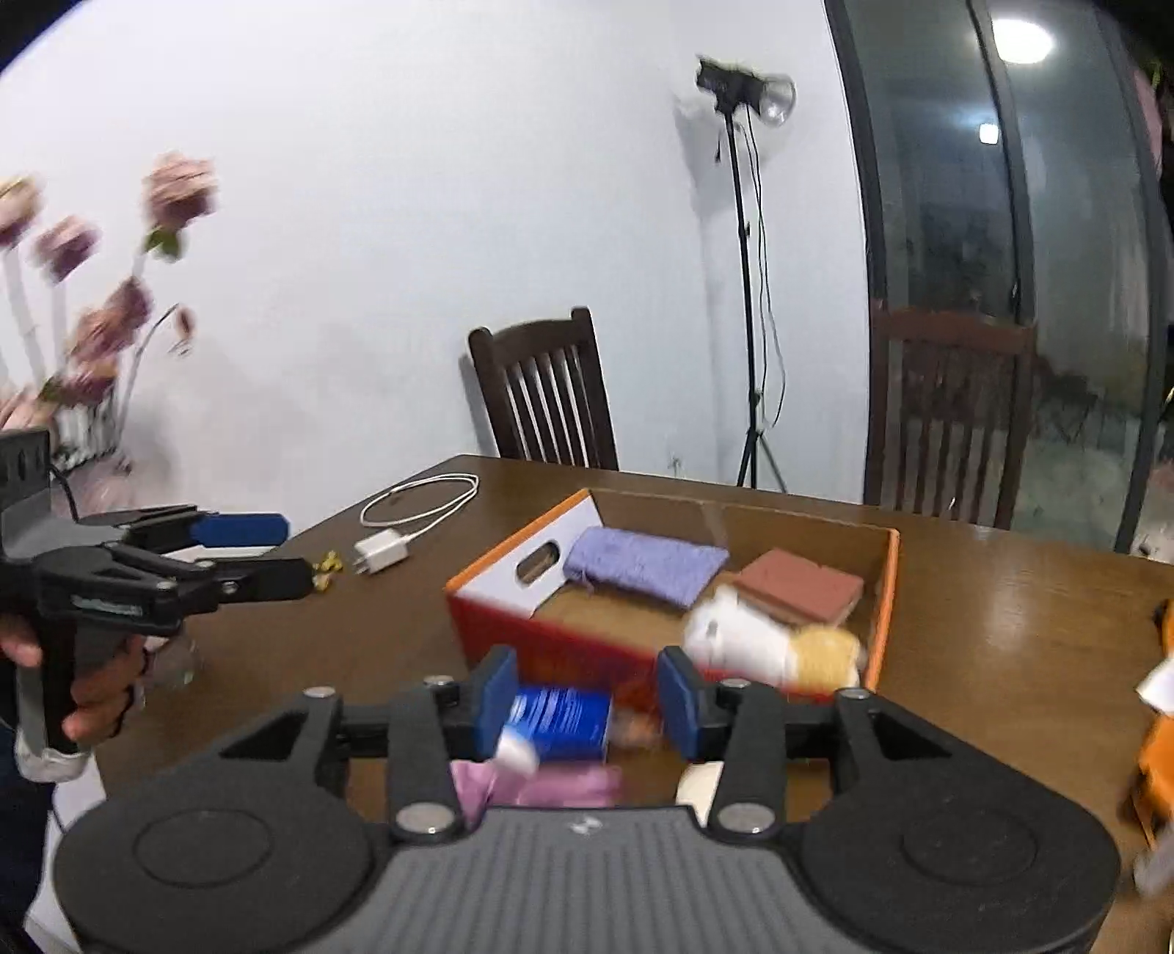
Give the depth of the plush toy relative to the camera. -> 30.7 centimetres.
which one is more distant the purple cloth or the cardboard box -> The purple cloth.
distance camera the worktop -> 37.0 centimetres.
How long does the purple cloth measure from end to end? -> 14.3 centimetres.
